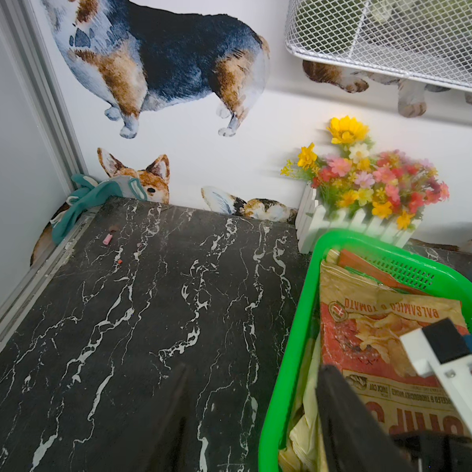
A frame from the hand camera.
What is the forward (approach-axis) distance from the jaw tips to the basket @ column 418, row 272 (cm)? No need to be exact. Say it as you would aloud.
thirty centimetres
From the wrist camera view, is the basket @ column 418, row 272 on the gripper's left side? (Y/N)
N
